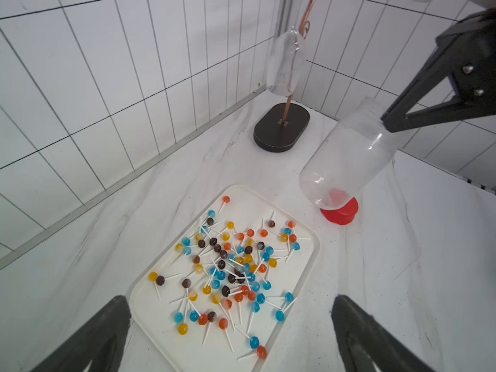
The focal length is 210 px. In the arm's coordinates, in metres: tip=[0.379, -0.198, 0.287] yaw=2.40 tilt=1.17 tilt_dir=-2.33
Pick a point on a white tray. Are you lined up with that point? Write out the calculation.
White tray: at (189, 355)
Where the gripper would land if it went straight down: (220, 352)
Offset right in the picture ≈ -0.044 m
Offset up in the picture ≈ -0.004 m
Picture right, in the arm's axes = (cos(yaw), sin(yaw)) = (cos(2.40), sin(2.40)) = (-0.737, 0.675)
Picture up, in the arm's axes = (-sin(yaw), cos(yaw)) = (-0.675, -0.737)
Move = offset right · picture right + offset up · picture up = -0.044 · (-0.737, 0.675) + (-0.004) · (-0.675, -0.737) = (0.035, -0.027) m
Goal = tip + move = (0.379, -0.198) + (0.035, -0.027) = (0.414, -0.225) m
Distance to move = √(0.035² + (-0.027)²) = 0.044 m
Lined up (within 0.02 m)? 0.044 ≥ 0.02, so no
